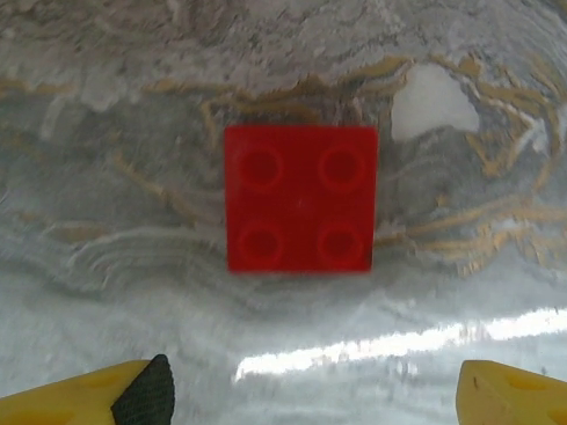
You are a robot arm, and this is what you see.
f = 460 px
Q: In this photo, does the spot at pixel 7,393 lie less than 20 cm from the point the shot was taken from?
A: yes
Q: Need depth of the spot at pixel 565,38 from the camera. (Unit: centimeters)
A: Maybe 10.4 cm.
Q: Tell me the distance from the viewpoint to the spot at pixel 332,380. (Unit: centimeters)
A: Around 12.6 cm.
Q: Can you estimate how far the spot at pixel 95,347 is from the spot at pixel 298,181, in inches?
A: Somewhere around 3.0 in.
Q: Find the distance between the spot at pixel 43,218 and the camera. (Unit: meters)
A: I'd say 0.118 m.
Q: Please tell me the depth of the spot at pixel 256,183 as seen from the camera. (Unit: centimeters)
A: Looks like 9.4 cm.
